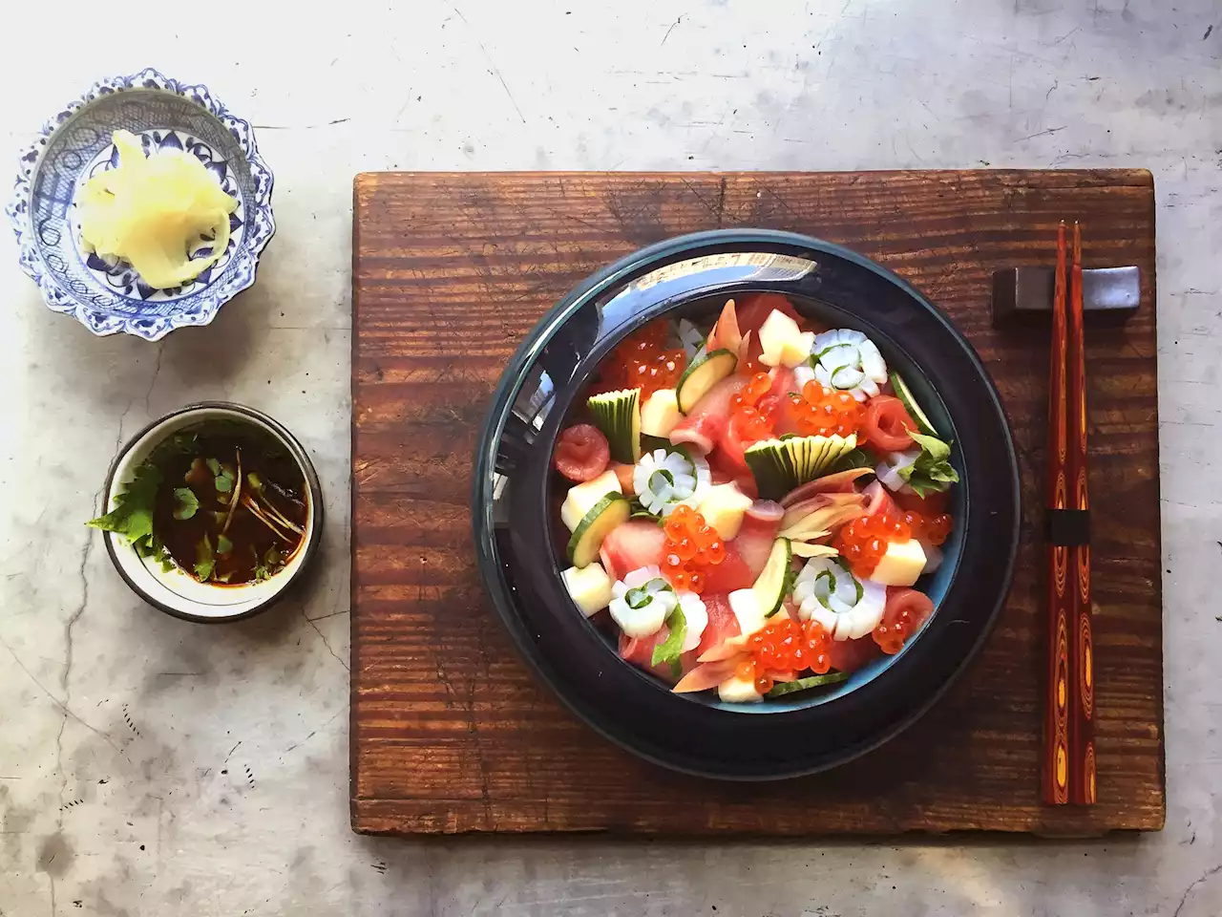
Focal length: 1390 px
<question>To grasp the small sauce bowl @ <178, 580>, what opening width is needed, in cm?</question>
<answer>9.2 cm</answer>
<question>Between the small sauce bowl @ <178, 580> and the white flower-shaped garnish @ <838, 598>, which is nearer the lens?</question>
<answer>The white flower-shaped garnish</answer>
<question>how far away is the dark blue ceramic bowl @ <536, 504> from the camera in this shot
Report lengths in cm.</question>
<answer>51.7 cm</answer>
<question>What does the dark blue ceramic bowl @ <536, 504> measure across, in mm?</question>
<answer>207 mm</answer>
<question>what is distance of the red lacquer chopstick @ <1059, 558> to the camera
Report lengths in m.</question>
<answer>0.570 m</answer>
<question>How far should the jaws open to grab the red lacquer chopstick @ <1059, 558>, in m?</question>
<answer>0.008 m</answer>
